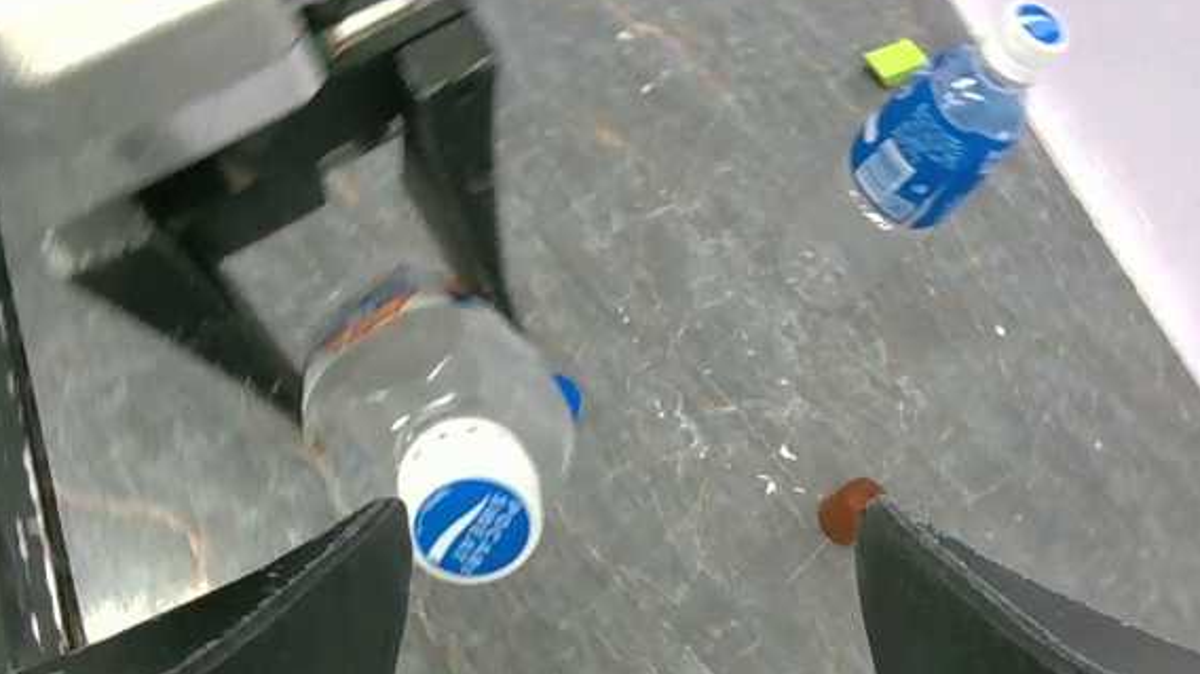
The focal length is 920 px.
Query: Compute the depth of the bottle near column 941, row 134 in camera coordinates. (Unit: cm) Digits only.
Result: 43.3
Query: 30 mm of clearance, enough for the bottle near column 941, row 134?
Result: No
